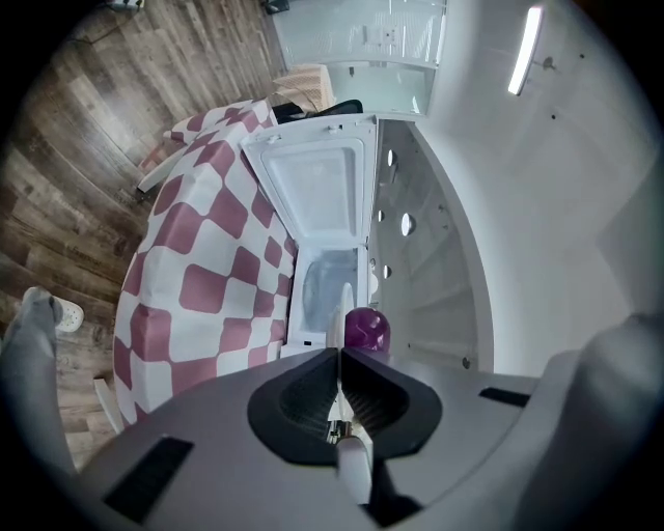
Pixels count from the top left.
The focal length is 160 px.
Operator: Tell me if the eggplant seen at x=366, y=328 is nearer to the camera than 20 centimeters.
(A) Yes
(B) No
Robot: A
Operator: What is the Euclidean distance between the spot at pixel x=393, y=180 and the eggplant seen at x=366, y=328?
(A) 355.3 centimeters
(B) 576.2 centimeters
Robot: B
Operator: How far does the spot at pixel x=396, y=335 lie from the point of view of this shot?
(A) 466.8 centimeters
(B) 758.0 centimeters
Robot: A
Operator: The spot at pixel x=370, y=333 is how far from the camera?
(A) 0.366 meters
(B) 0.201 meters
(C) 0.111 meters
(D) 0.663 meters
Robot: C
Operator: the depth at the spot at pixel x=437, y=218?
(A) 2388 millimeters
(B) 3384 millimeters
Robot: B
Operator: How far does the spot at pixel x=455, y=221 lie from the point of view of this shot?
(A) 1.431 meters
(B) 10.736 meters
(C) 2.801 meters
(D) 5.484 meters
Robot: A
